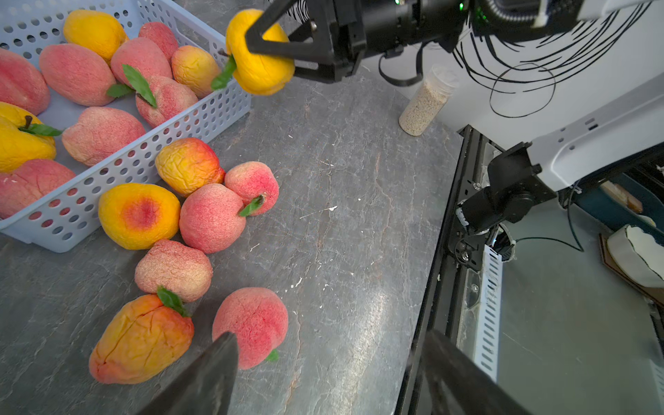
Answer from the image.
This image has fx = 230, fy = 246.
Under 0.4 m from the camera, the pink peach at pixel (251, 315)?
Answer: Yes.
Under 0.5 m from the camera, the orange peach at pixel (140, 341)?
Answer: Yes.
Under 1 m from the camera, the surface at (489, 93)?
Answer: Yes.
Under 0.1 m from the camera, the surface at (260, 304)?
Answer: No.
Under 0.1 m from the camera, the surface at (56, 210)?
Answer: No.
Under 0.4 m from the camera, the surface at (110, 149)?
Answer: Yes.
